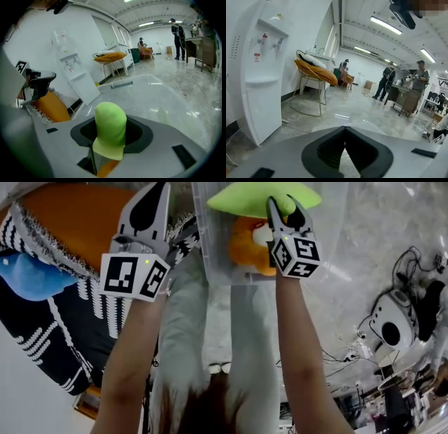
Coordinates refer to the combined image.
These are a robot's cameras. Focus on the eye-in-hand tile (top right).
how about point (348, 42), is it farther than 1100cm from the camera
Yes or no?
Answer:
no
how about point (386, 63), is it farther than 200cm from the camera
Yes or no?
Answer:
yes
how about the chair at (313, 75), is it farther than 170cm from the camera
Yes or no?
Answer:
no
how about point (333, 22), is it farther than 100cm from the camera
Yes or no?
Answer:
yes
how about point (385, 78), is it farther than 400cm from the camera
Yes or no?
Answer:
no
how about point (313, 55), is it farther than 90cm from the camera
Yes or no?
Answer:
yes
